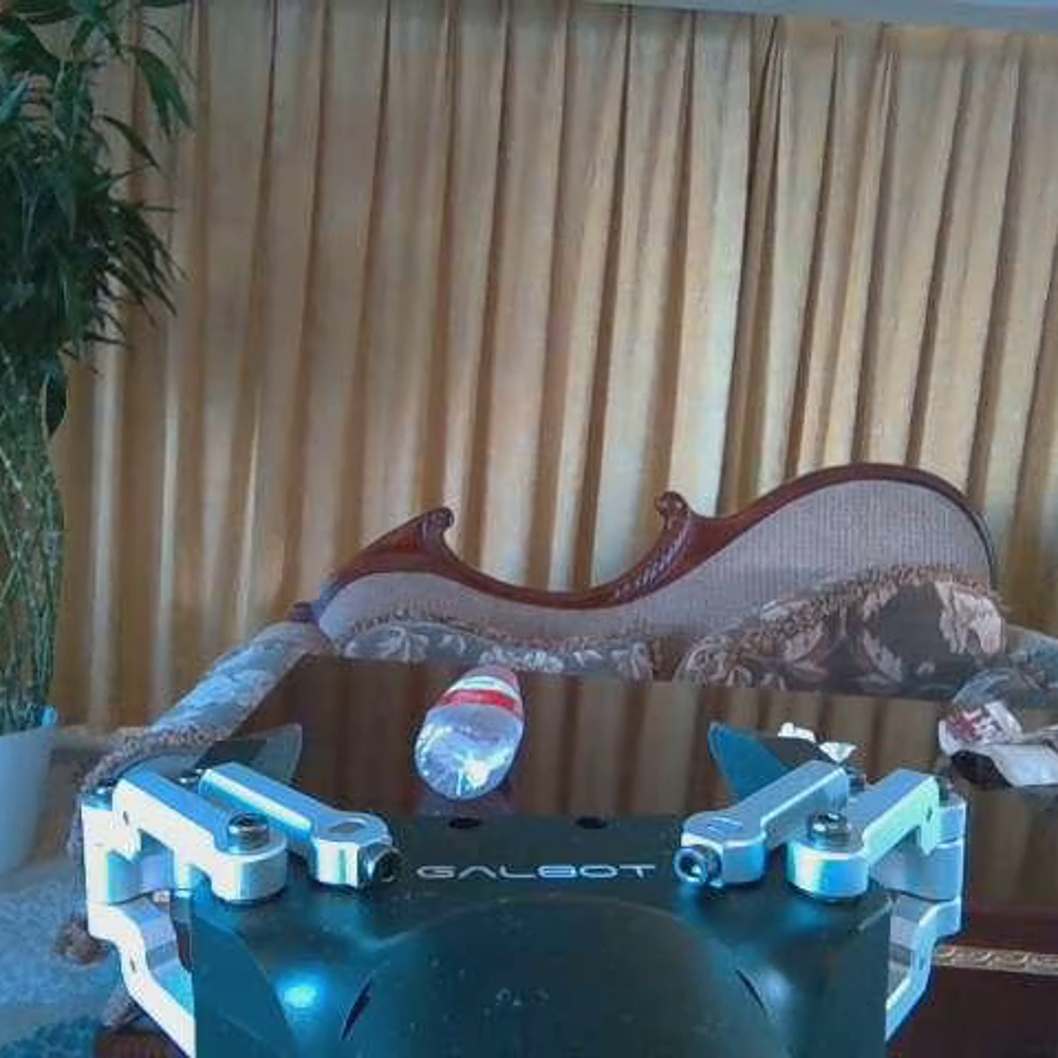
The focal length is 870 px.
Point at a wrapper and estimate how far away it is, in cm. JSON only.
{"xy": [1017, 752], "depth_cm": 73.4}
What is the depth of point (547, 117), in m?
2.55
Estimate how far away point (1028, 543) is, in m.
2.69
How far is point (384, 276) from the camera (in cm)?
259.9
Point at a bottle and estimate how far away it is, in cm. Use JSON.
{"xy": [472, 730], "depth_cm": 59.8}
